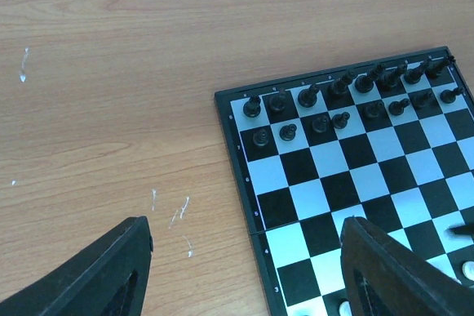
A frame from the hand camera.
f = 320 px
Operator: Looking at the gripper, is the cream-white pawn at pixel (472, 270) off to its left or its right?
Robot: right
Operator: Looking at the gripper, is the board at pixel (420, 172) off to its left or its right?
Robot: right
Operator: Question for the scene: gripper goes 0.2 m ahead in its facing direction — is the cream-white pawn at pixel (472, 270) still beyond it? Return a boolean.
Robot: false
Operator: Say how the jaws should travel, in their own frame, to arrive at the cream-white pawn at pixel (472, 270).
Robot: 0.203 m right / 0.169 m down / 0.130 m forward
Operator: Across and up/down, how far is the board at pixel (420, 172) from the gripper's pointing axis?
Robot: 0.175 m right / 0.108 m down
